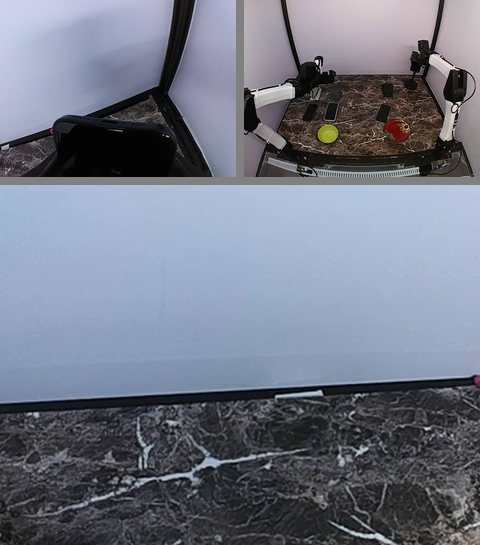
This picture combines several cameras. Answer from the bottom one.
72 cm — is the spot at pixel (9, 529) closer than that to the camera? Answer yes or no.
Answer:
yes
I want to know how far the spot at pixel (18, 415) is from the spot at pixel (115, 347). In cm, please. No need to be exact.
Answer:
~14 cm
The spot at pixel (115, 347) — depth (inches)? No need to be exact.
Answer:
~18 in
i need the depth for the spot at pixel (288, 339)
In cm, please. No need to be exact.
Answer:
~48 cm
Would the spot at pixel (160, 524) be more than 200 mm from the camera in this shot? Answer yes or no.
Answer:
yes
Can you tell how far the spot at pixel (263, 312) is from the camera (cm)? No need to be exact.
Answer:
~46 cm
